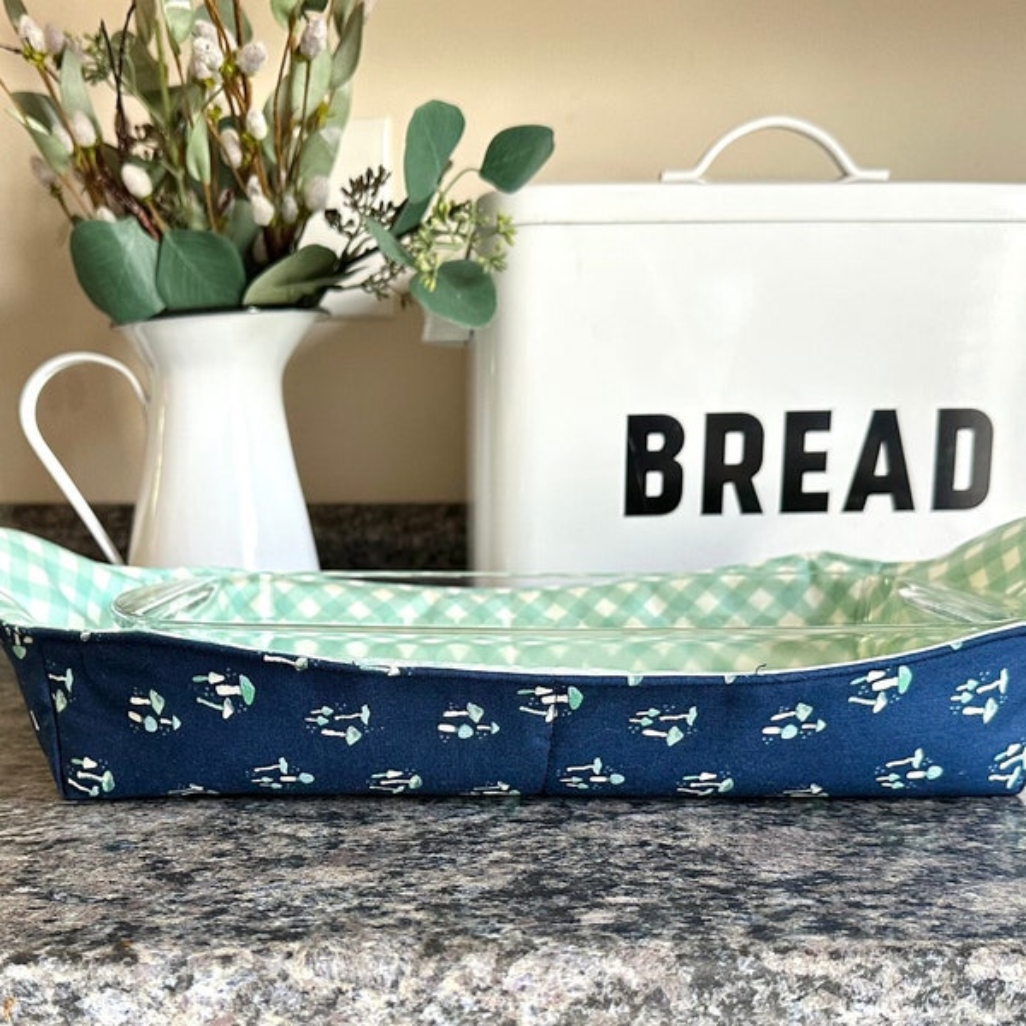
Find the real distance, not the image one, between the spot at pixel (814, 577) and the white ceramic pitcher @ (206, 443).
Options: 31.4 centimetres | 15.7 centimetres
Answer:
31.4 centimetres
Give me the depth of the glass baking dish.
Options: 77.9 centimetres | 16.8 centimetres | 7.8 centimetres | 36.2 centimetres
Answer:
77.9 centimetres
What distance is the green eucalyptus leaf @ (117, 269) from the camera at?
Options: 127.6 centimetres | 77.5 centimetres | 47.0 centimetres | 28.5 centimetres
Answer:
77.5 centimetres
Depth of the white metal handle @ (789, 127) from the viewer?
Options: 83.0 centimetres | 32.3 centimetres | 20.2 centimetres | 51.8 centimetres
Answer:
83.0 centimetres
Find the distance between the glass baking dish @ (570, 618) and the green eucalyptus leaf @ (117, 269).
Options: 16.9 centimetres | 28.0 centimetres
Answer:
28.0 centimetres
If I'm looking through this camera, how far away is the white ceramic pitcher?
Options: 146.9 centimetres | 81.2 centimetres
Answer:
81.2 centimetres
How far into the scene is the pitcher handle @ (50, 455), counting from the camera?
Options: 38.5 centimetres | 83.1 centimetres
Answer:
83.1 centimetres
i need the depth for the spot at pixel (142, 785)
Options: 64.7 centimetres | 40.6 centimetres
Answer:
64.7 centimetres
